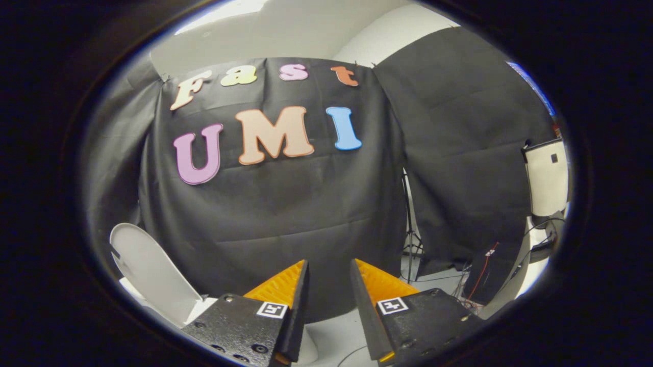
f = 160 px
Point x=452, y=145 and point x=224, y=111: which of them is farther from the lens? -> point x=452, y=145
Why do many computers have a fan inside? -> The fan moves air over hot parts to keep them from overheating.
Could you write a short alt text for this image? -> Fisheye view of a two-fingered gripper facing colorful letters on a black cloth backdrop.
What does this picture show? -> It shows a wide-angle view past two black and orange gripper fingers toward dark fabric decorated with colorful letters, with a pale chair-like object at the left.
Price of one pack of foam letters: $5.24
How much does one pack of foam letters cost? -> It costs $5.24.
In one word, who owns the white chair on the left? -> Unknown
